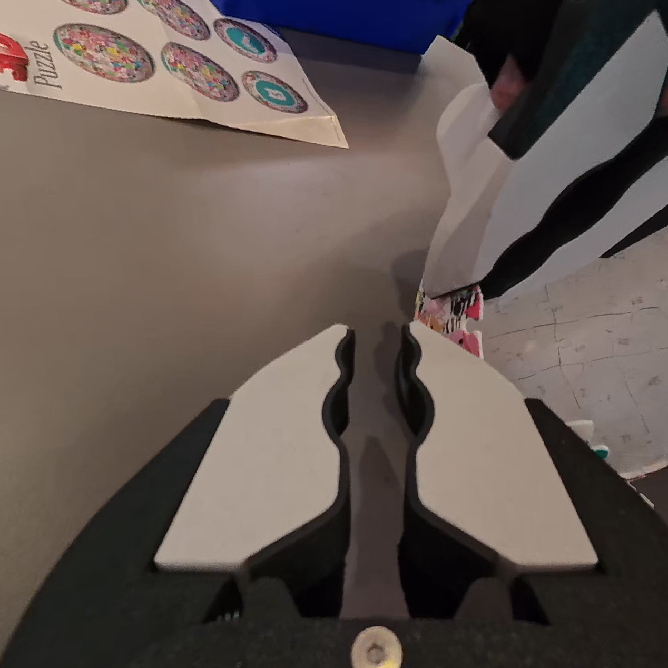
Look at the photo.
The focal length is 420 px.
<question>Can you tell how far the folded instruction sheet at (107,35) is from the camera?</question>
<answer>That's 266 millimeters.</answer>
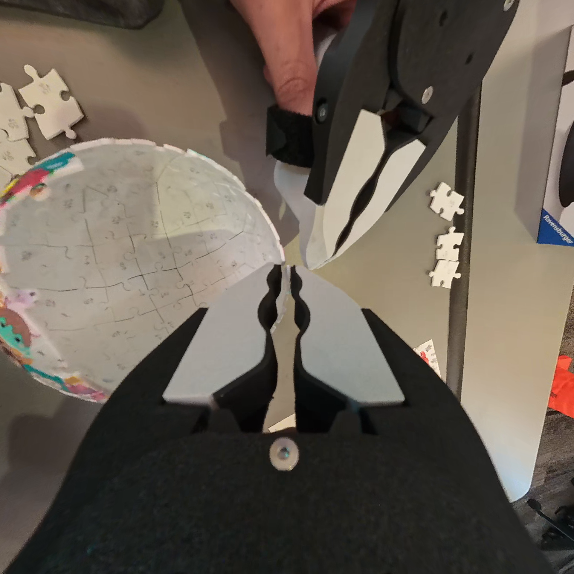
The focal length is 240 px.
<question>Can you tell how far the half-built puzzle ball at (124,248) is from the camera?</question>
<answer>That's 159 millimeters.</answer>
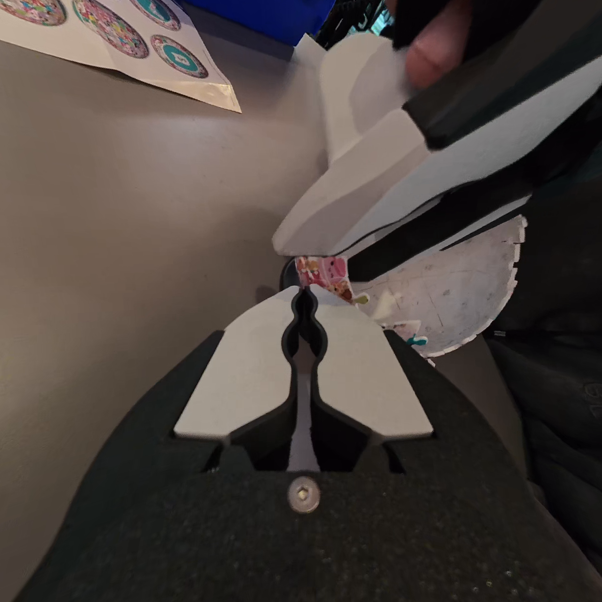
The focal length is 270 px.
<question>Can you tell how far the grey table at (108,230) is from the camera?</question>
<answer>That's 142 millimeters.</answer>
